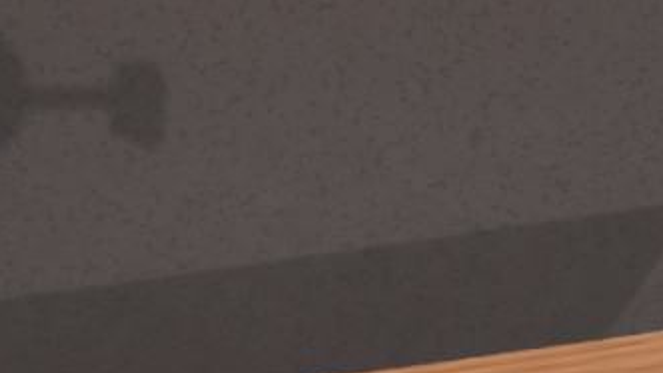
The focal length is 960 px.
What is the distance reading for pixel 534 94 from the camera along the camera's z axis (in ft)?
1.400

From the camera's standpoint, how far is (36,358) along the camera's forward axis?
0.496m

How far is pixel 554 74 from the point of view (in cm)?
42.1

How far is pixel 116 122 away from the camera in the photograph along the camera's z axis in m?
0.402

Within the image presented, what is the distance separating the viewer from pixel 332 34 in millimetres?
389

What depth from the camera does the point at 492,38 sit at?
403 mm

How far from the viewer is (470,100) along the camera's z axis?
0.424 metres
